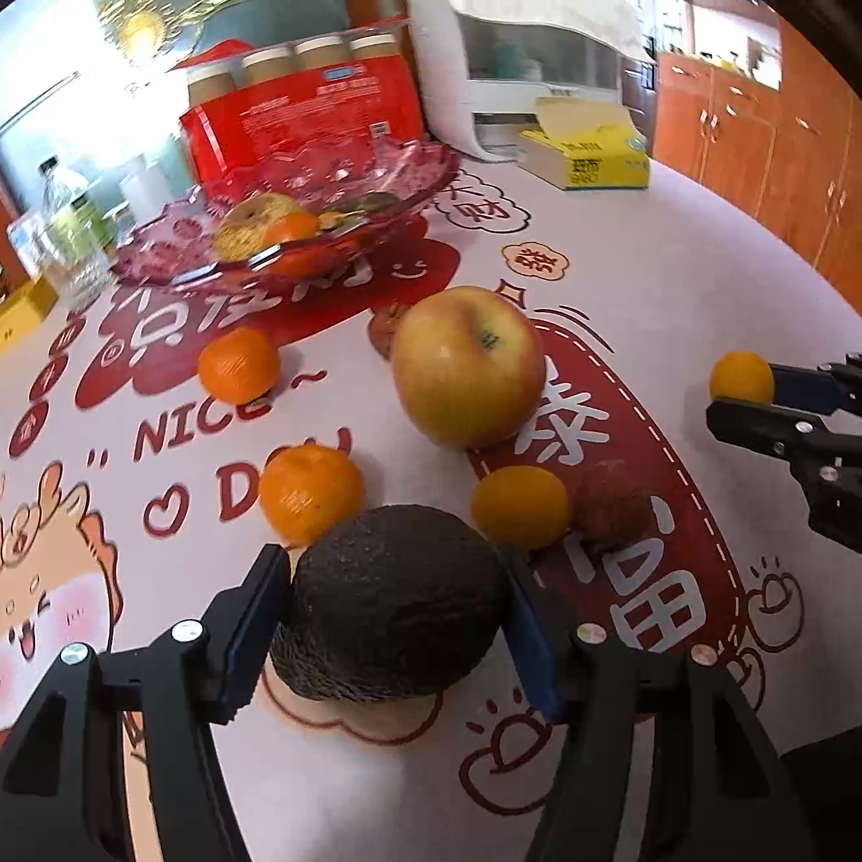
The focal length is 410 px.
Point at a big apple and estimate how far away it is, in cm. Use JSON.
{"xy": [469, 354], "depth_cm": 14.0}
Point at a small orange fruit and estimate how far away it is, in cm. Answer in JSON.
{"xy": [520, 507], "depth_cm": 13.3}
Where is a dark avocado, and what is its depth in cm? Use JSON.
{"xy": [398, 606], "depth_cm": 8.8}
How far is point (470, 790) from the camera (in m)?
0.100
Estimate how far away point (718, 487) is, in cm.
14.4
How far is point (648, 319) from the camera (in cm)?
21.0
